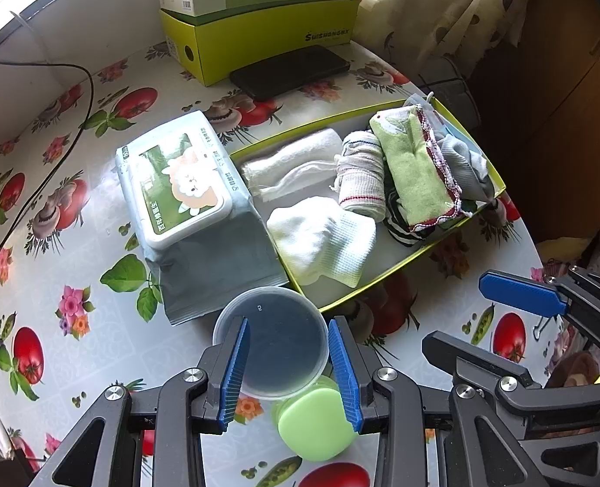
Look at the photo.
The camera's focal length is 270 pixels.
Q1. The rolled white cloth at <293, 167>: how much farther than the point at <186, 298>? Tell me briefly.
A1. About 2.1 inches further away.

Q2. Find the pale green rounded case and give the pixel.
A2. <317, 425>

Q3. At which pixel can you see a grey sock, and how far away, in inches?
A3. <460, 167>, 8.5 inches

Q4. I need to know if the point at <201, 394> is closer than 5 inches to the camera. Answer yes or no.
A4. yes

Q5. Where in the image do you see a white sock, and how far from the camera (in inches)?
A5. <323, 243>, 7.7 inches

